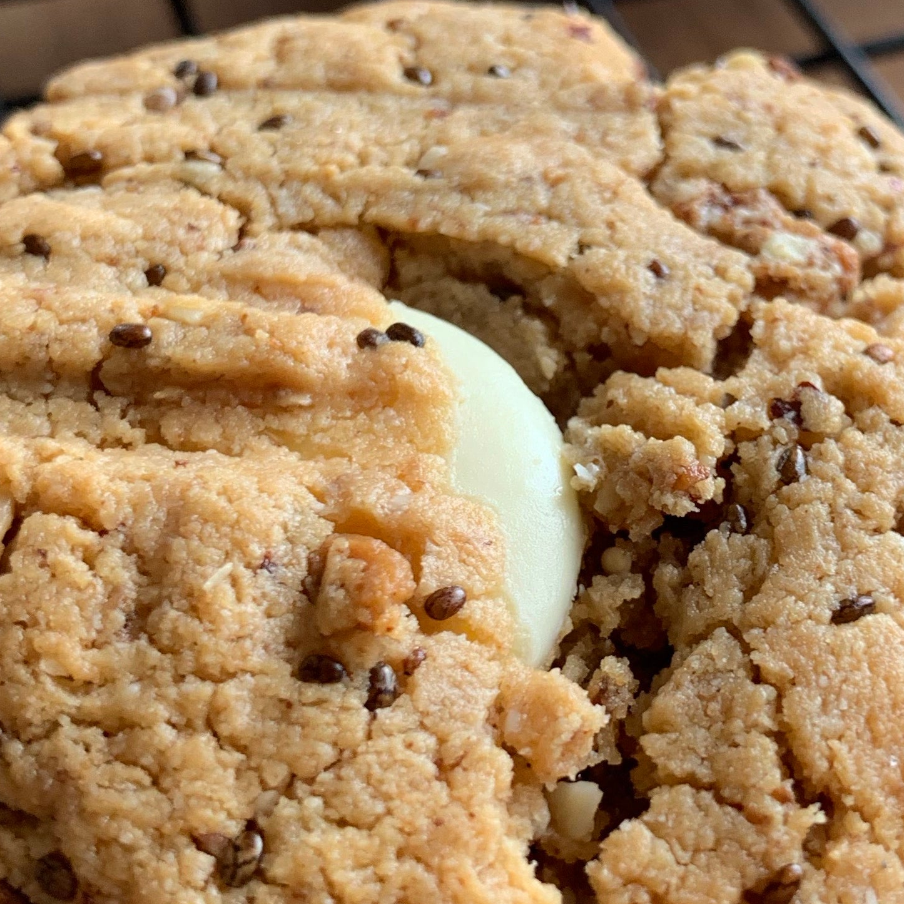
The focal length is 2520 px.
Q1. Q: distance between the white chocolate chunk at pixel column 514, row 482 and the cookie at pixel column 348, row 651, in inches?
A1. 0.5 in.

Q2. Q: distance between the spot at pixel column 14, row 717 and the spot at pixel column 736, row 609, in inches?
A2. 1.3 in.

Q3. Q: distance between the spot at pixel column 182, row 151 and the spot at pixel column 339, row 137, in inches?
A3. 0.3 in.

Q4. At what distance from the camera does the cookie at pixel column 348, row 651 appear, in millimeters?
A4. 116 mm.

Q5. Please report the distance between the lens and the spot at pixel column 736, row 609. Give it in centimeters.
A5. 12.1 cm.

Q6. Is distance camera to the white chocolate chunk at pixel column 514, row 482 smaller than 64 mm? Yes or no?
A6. No.

